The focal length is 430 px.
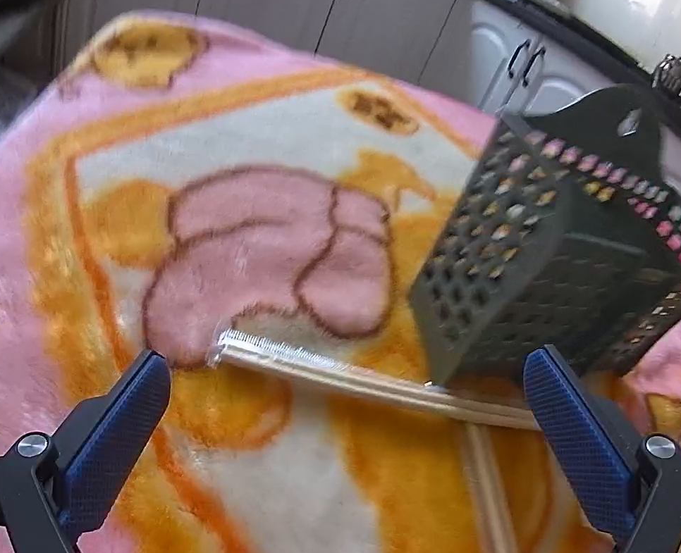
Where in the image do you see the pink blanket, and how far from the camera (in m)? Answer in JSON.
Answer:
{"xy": [10, 227], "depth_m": 0.183}

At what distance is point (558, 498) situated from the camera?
0.602ft

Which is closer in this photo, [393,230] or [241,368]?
[241,368]

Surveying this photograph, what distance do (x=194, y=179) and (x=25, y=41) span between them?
3.848 feet

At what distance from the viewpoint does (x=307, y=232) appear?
0.260 metres

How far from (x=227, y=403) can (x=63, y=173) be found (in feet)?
0.573

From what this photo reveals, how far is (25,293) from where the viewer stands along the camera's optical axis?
165 mm

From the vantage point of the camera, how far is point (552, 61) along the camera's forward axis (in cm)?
93.3

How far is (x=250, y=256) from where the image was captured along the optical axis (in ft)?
0.761

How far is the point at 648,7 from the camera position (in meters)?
1.038

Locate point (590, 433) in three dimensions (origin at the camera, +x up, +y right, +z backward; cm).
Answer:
(-3.3, 5.0, -7.4)

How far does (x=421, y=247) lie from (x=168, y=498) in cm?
21.8

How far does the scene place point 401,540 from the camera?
0.501 feet

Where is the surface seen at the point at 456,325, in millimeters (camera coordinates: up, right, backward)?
(-24, 55, -201)

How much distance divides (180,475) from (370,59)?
1459mm

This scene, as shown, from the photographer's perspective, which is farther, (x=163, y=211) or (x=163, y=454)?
(x=163, y=211)

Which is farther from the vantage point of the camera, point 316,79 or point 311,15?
point 311,15

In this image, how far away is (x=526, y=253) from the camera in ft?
0.522
